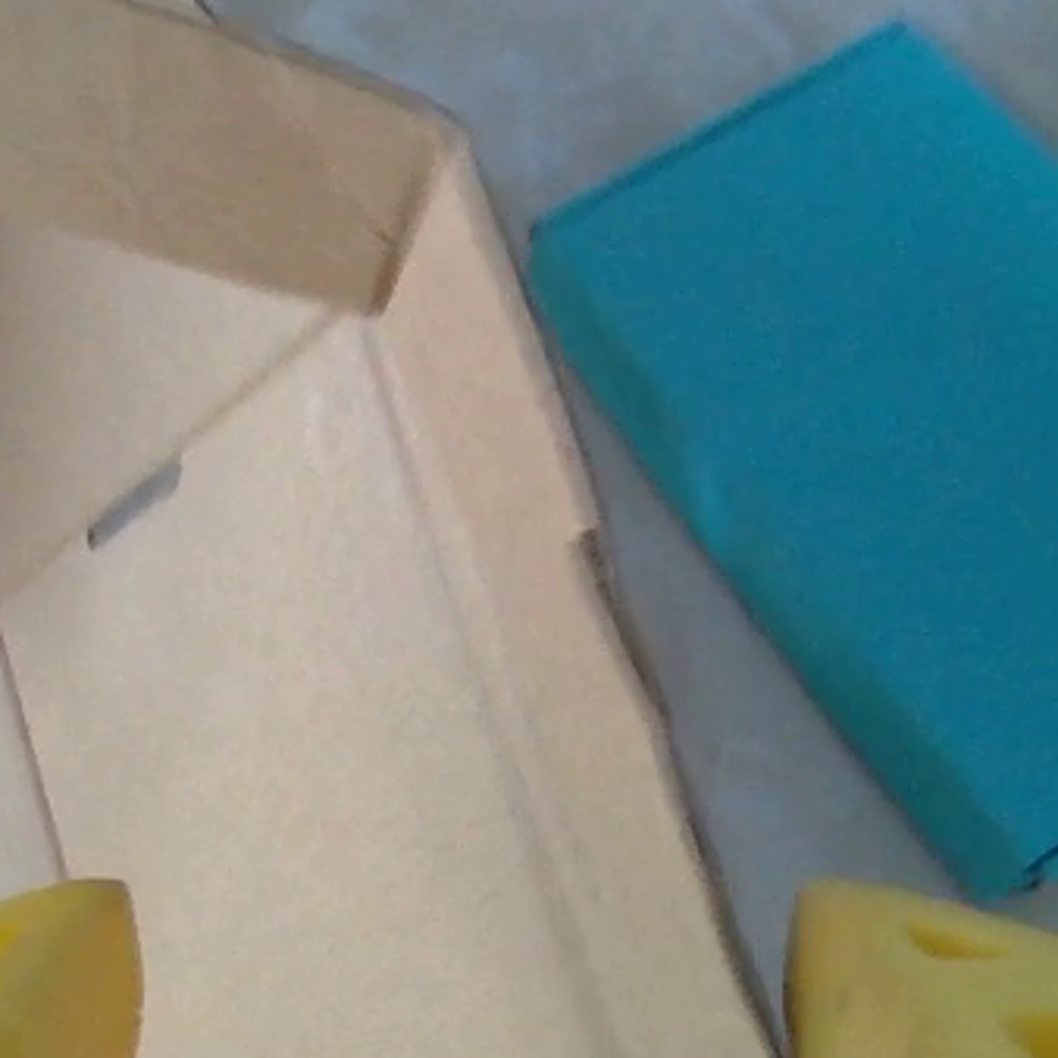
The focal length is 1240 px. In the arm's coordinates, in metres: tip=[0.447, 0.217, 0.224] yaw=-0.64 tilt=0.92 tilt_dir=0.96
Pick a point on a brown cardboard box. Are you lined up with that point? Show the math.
Brown cardboard box: pixel (308, 687)
Going straight down, the gripper lands at: (492, 1049)
Error right in the picture ~ -0.023 m
Error up in the picture ~ 0.039 m
Picture right, in the arm's axes = (cos(yaw), sin(yaw)) = (cos(-0.64), sin(-0.64)) = (0.802, -0.597)
Picture up, in the arm's axes = (-sin(yaw), cos(yaw)) = (0.597, 0.802)
Move = error right * picture right + error up * picture up = -0.023 * (0.802, -0.597) + 0.039 * (0.597, 0.802) = (0.005, 0.045) m
New position = tip + move = (0.447, 0.217) + (0.005, 0.045) = (0.452, 0.262) m
Distance to move = sqrt(0.005**2 + 0.045**2) = 0.045 m
Lined up (within 0.02 m)? 0.045 >= 0.02, so no
